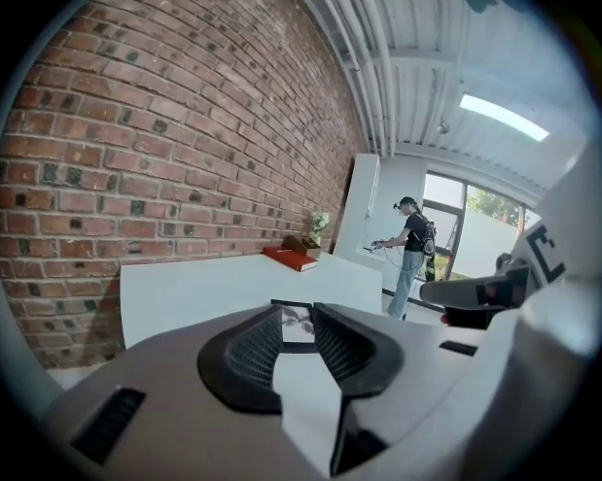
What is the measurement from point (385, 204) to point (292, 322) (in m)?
2.708

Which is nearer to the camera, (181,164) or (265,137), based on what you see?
(181,164)

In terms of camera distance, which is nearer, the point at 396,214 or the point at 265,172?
the point at 265,172

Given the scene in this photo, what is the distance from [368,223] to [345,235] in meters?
0.835

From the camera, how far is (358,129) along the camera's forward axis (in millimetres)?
1528

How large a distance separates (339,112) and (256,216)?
1.215 metres

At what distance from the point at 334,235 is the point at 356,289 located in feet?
3.869

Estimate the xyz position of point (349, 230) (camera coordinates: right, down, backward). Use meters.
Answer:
(0.538, -0.107, -1.575)

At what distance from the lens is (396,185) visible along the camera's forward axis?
228.3 cm

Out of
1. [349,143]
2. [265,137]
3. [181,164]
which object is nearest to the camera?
[181,164]

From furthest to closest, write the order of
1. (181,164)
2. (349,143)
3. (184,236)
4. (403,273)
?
(403,273)
(349,143)
(184,236)
(181,164)

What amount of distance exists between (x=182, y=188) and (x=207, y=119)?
9.32 inches

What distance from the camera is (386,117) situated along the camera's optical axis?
138.9 cm

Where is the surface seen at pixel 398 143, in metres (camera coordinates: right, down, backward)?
(1.812, -1.791, -2.124)

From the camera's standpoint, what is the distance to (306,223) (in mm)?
1071

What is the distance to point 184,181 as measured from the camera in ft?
1.156

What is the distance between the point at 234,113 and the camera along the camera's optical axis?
39.3 cm

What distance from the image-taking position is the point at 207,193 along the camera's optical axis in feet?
1.412

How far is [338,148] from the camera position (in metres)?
1.190

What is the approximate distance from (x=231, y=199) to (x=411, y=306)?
3003mm

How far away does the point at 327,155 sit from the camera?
1.043m

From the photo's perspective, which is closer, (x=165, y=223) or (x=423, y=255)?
(x=165, y=223)

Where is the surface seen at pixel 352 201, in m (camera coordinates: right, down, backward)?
(0.572, -0.430, -1.545)
